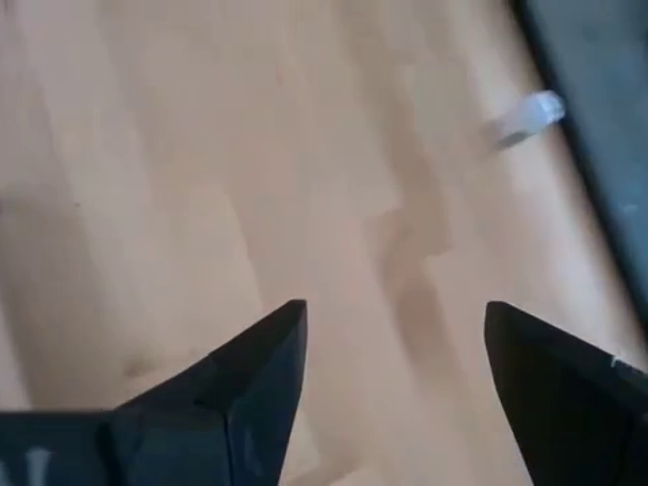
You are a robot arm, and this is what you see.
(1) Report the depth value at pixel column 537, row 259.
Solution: Roughly 427 mm
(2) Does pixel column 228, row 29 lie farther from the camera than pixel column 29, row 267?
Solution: Yes
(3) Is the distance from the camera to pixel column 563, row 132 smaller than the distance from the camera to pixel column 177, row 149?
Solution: No
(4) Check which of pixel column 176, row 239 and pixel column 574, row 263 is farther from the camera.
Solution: Pixel column 574, row 263
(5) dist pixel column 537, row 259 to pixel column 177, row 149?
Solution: Roughly 348 mm
